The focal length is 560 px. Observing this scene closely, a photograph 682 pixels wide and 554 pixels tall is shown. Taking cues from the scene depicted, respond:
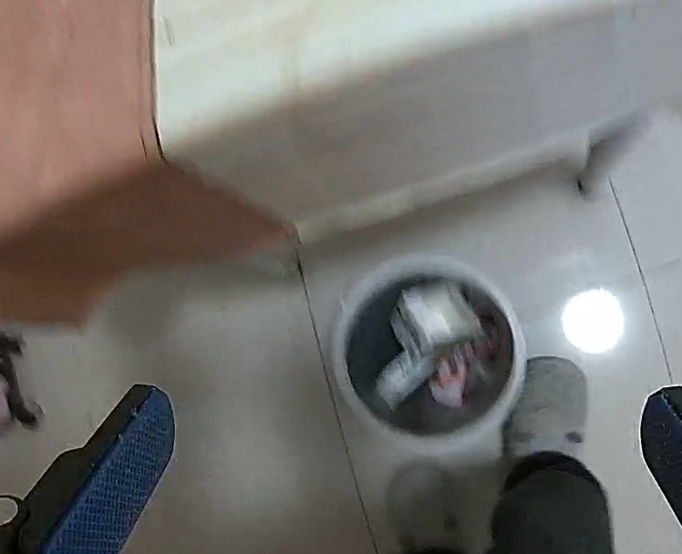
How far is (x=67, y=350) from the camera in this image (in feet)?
3.662

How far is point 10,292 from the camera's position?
17.74 inches

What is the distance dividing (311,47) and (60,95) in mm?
183

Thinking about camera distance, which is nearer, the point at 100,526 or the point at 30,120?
the point at 100,526

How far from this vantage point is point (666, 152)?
816 millimetres

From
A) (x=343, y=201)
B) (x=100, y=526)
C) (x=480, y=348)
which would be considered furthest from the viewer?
(x=480, y=348)

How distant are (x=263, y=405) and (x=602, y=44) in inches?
32.59

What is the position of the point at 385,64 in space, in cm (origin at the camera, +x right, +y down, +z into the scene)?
(2.1, -10.8, 27.4)

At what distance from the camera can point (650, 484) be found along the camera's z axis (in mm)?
776

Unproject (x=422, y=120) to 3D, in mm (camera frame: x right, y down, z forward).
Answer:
(51, -98, 345)

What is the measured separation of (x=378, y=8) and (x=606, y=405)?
75.6 cm

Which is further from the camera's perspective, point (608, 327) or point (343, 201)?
point (608, 327)

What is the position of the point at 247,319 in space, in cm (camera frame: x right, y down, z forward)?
(-16.7, 7.6, 99.8)

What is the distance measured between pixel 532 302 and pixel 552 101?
0.557 meters

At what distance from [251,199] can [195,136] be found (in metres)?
0.107

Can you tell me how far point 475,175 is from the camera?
0.468m

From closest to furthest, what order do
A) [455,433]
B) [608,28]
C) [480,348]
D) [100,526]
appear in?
[100,526]
[608,28]
[455,433]
[480,348]

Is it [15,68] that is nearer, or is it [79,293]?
[15,68]

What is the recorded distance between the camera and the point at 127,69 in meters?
0.316

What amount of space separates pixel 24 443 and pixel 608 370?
1232mm

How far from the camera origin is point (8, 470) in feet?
3.756

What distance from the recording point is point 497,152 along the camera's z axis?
426 millimetres

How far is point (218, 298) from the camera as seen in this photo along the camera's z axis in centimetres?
101.9
